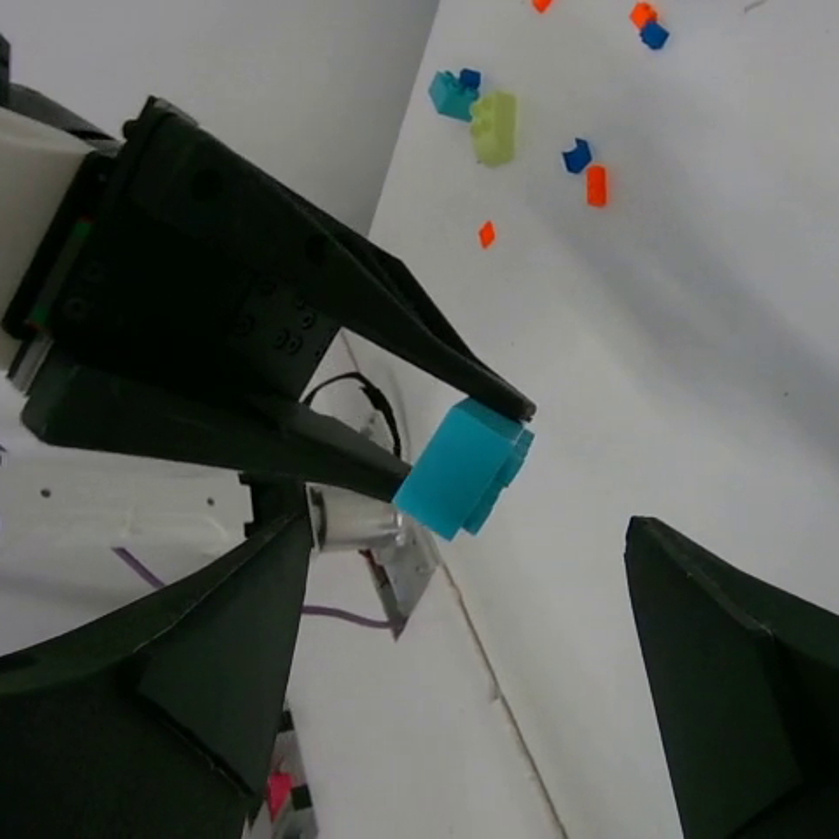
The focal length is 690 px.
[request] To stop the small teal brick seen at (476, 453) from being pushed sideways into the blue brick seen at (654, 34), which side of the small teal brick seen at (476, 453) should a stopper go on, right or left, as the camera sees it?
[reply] right
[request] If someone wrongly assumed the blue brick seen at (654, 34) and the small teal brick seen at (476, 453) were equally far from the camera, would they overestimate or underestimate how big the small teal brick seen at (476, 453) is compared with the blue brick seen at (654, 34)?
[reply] overestimate
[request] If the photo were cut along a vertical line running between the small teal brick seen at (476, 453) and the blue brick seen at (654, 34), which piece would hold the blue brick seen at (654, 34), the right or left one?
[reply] right
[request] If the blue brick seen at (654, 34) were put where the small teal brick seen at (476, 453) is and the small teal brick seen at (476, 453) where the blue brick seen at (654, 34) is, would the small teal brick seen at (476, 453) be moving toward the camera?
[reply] no
